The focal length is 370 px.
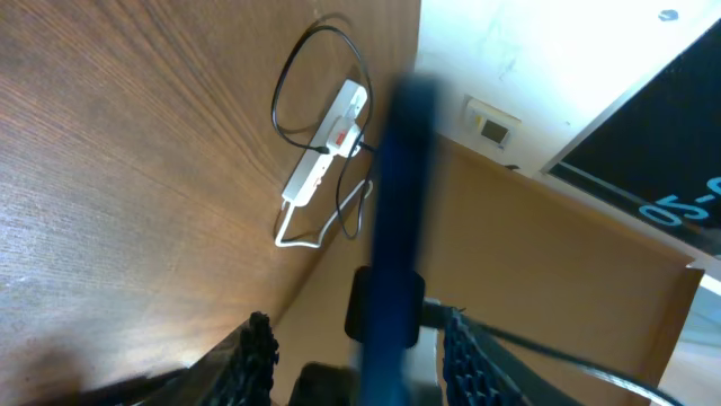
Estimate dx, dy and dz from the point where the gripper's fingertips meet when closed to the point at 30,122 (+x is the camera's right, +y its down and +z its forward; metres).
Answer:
(-0.192, -0.081, 0.117)

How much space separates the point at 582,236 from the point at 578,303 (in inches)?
6.65

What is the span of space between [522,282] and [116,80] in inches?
35.89

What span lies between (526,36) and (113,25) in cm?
57.9

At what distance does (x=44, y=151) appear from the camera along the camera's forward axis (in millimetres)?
226

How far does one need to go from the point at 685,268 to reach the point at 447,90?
28.34 inches

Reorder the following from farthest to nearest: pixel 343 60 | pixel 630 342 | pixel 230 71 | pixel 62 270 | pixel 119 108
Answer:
pixel 630 342
pixel 343 60
pixel 230 71
pixel 62 270
pixel 119 108

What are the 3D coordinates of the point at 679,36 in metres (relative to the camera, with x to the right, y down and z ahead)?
(0.404, -0.212, 0.459)

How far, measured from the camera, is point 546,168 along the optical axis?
896mm

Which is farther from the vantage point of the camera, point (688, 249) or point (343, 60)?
point (688, 249)

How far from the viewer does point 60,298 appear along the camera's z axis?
29.6 centimetres

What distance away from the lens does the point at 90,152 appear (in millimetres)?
253

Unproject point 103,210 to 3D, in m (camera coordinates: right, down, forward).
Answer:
(-0.205, 0.005, 0.288)

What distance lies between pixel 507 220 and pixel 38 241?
0.927 metres

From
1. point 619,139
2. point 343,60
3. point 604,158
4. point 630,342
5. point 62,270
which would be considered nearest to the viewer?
point 62,270

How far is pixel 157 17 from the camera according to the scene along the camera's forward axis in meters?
0.245

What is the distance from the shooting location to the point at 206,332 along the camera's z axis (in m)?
0.580

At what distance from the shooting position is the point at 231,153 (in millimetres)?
395

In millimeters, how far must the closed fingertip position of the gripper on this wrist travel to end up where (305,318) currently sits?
894

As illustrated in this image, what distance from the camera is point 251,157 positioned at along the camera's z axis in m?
0.435

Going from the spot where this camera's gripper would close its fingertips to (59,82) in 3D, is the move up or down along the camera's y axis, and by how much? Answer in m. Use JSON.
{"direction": "up", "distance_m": 0.105}

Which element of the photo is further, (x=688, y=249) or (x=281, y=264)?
(x=688, y=249)

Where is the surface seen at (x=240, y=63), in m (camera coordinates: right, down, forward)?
(-0.112, -0.130, 0.337)

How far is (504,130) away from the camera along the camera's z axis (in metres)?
0.844

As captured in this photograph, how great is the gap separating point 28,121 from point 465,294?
2.874ft

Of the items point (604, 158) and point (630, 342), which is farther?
point (630, 342)

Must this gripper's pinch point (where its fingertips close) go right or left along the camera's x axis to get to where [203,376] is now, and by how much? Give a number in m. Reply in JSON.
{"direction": "left", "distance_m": 0.026}
